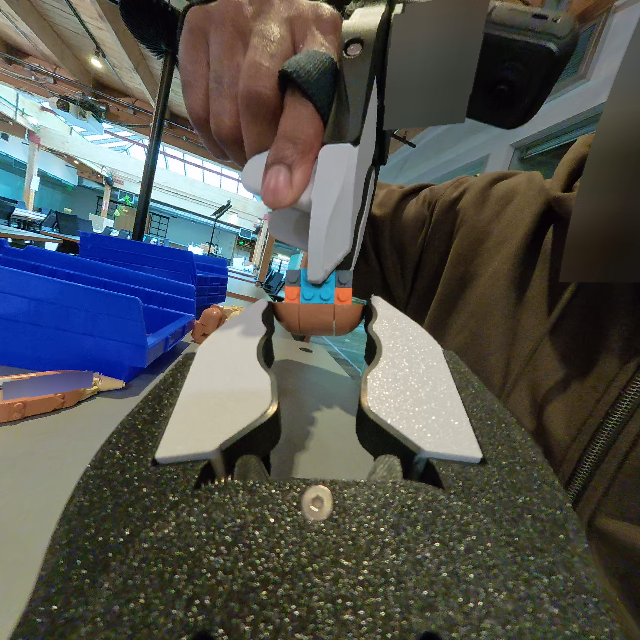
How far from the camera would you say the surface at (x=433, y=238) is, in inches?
Roughly 12.5in.

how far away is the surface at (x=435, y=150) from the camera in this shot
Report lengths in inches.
Maybe 114.7in.

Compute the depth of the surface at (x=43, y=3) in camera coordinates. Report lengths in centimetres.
I'd say 334.6cm.

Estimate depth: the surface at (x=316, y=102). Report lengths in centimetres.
The depth is 10.8cm.

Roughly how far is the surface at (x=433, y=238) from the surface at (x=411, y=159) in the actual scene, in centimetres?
366.6cm

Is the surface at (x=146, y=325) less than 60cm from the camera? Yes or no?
yes

